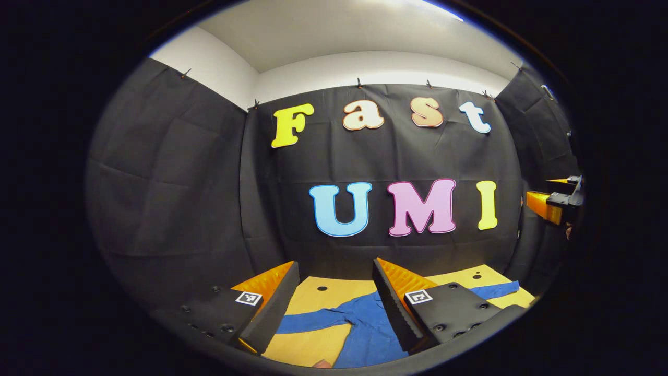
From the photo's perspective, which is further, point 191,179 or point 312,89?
point 312,89

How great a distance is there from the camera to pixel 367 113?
88.4 centimetres

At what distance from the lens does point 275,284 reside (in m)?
0.095

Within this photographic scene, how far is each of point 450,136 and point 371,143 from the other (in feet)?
1.582

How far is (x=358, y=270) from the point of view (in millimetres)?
855

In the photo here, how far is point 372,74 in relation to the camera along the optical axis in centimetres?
98.0

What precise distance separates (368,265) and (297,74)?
1.809 m

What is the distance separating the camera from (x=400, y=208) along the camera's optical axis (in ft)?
2.617

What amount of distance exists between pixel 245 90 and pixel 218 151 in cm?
98.9

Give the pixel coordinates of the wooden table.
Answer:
(313, 350)

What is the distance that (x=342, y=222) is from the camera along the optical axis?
0.880m

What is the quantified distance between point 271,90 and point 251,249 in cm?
152.6

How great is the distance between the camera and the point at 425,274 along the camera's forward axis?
72.8cm

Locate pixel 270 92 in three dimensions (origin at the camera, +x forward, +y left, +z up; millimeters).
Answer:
(1210, 590, 1047)

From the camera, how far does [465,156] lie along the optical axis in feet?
2.309

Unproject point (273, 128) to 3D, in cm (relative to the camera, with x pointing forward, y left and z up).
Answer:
(103.1, 41.7, 50.5)

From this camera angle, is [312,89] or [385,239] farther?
[312,89]

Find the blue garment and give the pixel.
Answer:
(365, 334)
